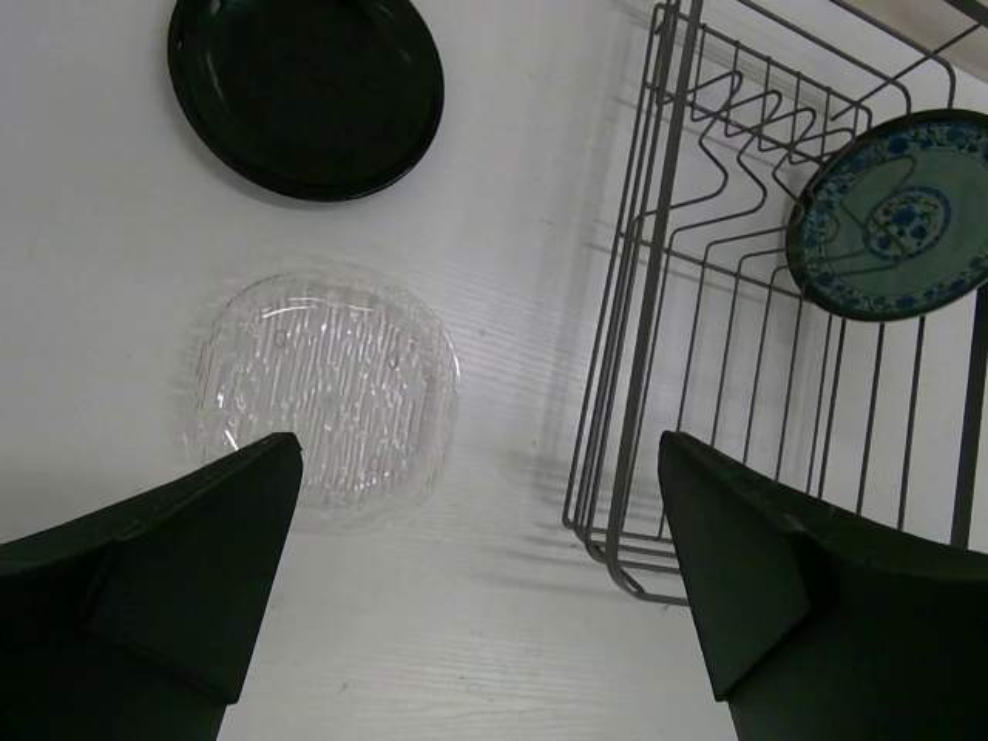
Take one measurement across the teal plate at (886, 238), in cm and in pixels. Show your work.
Real size ≈ 13.5 cm
Opposite edges: (886, 122), (886, 320)
Apparent size = 320 - 122 = 198 px
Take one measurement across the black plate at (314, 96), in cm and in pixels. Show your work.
Real size ≈ 14.4 cm
Opposite edges: (178, 100), (442, 100)
Apparent size = 442 - 178 = 264 px
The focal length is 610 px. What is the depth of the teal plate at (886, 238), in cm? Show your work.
Depth = focal length · real size / apparent size = 610 · 13.5 / 198 = 41.6 cm
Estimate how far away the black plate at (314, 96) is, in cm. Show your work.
Depth = focal length · real size / apparent size = 610 · 14.4 / 264 = 33.3 cm
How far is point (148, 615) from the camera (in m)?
0.087
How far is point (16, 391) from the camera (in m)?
0.299
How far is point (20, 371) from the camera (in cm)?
30.0
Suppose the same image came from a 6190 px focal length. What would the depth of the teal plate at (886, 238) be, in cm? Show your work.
Depth = focal length · real size / apparent size = 6190 · 13.5 / 198 = 422.0 cm
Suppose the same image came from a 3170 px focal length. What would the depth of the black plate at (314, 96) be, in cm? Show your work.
Depth = focal length · real size / apparent size = 3170 · 14.4 / 264 = 172.9 cm
